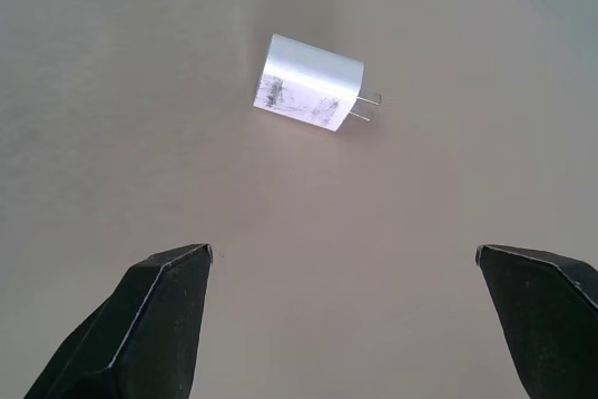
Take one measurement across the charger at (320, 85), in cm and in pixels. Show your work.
Physical span ≈ 4.0 cm
Edge pixels: (308, 124), (331, 52)
Span in pixels = sqrt((331 - 308)^2 + (124 - 52)^2) = 76 px
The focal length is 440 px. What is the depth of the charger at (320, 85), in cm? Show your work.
Depth = focal length * physical span / span in pixels = 440 * 4.0 / 76 = 23.2 cm
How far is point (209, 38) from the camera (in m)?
0.239
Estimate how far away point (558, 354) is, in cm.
7.5
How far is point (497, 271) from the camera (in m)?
0.096
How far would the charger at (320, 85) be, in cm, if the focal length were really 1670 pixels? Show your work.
Depth = focal length * physical span / span in pixels = 1670 * 4.0 / 76 = 87.9 cm
